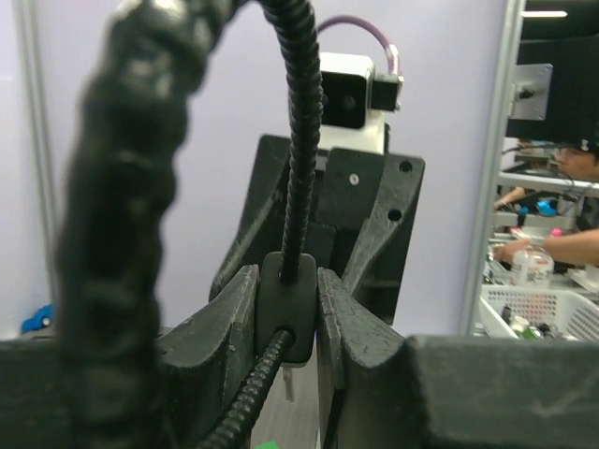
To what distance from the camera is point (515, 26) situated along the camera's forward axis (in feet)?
2.456

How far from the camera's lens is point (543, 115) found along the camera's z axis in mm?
889

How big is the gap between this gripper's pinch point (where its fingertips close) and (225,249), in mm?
825

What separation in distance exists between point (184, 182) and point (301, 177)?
2.871 ft

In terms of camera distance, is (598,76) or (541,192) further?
(541,192)

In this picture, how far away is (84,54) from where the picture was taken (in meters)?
0.895

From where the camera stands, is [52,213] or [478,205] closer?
[478,205]

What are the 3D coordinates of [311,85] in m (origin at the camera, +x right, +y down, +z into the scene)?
(0.002, -0.028, 0.080)

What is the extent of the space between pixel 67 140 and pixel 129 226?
1.078m

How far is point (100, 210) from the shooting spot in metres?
0.040

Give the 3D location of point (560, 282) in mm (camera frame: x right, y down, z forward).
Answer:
(808, 179, 1259)

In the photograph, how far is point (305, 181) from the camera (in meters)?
0.103

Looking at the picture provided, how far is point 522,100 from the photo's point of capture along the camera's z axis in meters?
0.913

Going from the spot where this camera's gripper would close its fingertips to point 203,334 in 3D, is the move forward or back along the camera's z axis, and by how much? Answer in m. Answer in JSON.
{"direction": "back", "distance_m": 0.066}

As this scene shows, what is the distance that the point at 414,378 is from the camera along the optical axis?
0.129ft

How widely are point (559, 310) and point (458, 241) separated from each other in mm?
410

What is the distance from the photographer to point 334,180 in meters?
0.258

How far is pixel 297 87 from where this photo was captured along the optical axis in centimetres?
8.0

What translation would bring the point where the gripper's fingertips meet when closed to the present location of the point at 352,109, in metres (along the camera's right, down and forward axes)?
(0.040, -0.093, 0.114)

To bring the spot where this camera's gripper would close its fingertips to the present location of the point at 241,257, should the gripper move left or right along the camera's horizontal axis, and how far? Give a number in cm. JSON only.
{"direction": "left", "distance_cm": 2.4}

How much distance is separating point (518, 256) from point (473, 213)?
338 mm

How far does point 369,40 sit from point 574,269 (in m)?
1.071

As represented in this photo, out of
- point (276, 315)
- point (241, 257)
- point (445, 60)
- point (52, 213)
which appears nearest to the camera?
point (276, 315)

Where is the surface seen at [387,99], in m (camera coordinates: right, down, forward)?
(0.056, -0.080, 0.258)

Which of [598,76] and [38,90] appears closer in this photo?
[598,76]

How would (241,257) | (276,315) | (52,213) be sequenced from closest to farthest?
(276,315) < (241,257) < (52,213)

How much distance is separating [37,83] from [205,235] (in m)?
0.518
